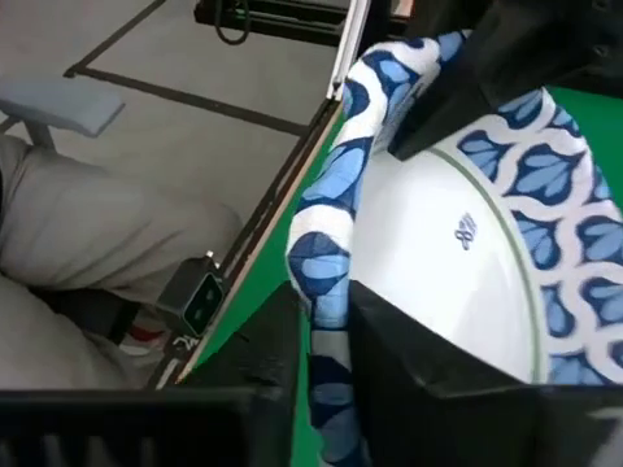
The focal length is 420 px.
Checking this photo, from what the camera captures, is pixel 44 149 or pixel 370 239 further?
pixel 44 149

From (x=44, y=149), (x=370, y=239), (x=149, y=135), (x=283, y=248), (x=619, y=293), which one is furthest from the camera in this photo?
(x=149, y=135)

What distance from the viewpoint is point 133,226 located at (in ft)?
2.17

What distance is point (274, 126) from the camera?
1.69 meters

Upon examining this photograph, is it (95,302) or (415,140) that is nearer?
(415,140)

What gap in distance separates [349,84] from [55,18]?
2.89 meters

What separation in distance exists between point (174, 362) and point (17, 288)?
43.7cm

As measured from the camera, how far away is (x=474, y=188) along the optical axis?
7.22 inches

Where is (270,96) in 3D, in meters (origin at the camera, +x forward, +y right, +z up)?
(1.805, -0.177, 0.585)

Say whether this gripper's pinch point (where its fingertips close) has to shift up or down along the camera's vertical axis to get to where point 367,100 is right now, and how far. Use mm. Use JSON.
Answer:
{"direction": "up", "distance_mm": 56}

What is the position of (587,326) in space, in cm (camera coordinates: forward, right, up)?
(18.3, 11.6, -3.9)

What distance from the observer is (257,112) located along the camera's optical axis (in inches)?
68.89

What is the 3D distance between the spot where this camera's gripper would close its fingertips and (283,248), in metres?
0.29

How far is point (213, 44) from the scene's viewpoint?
2.09 m

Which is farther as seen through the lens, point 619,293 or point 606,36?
point 619,293

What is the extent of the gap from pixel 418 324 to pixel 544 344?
13.4 centimetres

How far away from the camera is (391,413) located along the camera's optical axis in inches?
2.92

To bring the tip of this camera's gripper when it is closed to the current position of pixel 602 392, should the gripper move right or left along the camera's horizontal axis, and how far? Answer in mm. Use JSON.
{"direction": "right", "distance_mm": 21}

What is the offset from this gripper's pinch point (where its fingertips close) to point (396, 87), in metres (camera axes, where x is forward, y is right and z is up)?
(0.020, 0.021, 0.063)

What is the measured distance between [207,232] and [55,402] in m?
0.68

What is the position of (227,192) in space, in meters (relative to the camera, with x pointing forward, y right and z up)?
(1.480, -0.296, 0.144)

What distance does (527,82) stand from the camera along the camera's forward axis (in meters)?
0.15

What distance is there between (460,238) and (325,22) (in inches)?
20.66

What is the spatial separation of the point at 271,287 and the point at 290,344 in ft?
0.98

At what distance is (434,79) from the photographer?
0.461 feet

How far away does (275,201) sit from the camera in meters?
0.43

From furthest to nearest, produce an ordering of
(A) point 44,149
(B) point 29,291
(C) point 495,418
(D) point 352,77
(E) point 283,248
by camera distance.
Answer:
1. (A) point 44,149
2. (B) point 29,291
3. (E) point 283,248
4. (D) point 352,77
5. (C) point 495,418
